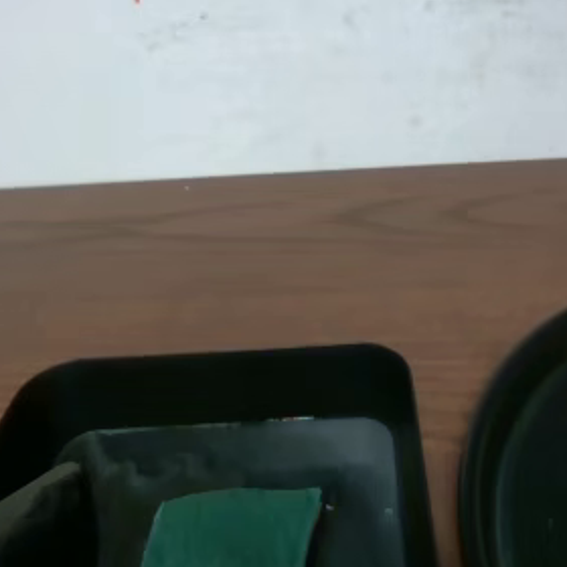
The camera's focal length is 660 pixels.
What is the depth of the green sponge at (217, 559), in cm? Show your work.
Physical size ≈ 6.1 cm
Opposite edges: (142, 559), (304, 559)
Size in the image = 304 - 142 = 162 px
Depth = focal length * physical size / size in the image = 660 * 6.1 / 162 = 24.9 cm
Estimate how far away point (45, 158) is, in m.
0.62
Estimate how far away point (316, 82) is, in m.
0.57
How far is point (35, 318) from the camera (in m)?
0.45
